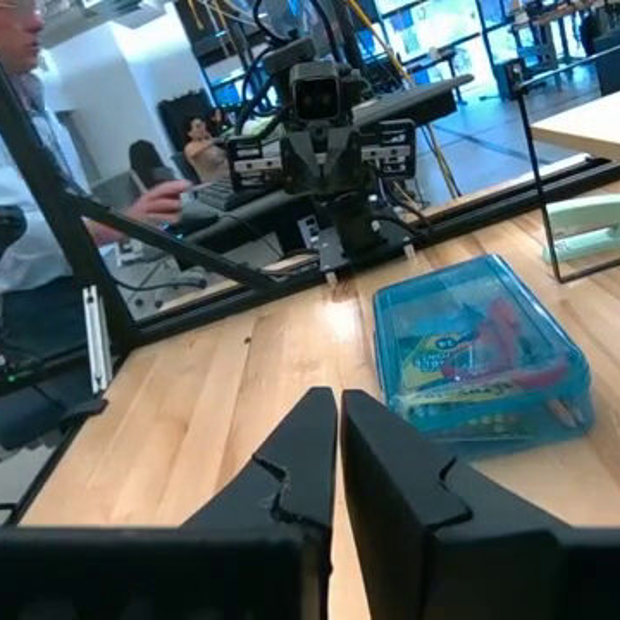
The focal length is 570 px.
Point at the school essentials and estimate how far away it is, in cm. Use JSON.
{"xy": [477, 353], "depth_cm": 38.1}
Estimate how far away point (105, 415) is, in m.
0.637
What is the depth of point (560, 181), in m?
0.734
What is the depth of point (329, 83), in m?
0.532
